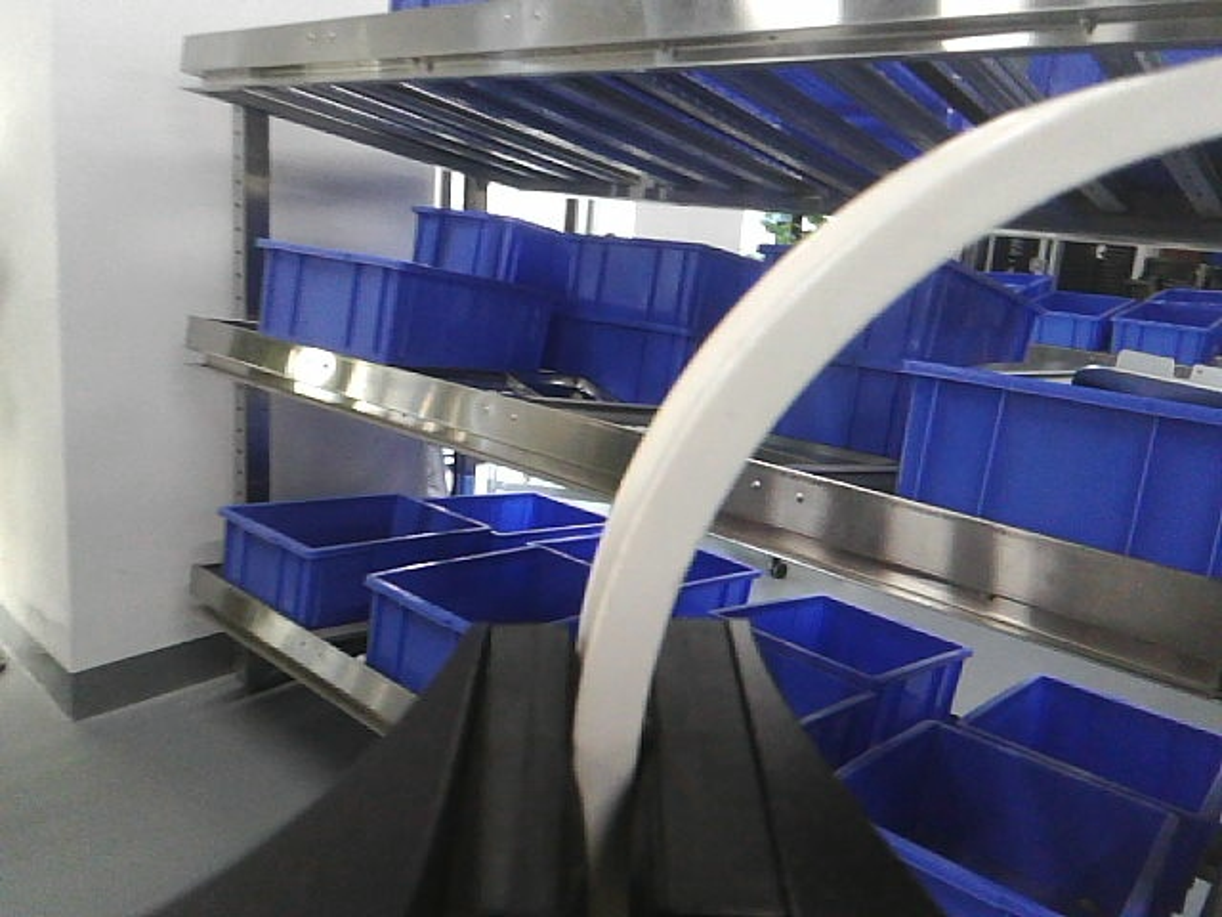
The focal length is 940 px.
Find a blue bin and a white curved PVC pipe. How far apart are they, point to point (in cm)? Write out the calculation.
Blue bin: at (302, 554), depth ≈ 190.3 cm
White curved PVC pipe: at (1033, 153), depth ≈ 8.3 cm
Difference across the image ≈ 69.0 cm
Depth difference = 190.3 - 8.3 = 182.0 cm
Straight-line distance = √(difference across the image² + depth difference²) = √(69.0² + 182.0²) = 194.6 cm
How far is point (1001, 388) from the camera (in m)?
0.89
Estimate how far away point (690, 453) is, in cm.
8.7
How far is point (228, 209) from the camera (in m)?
2.04
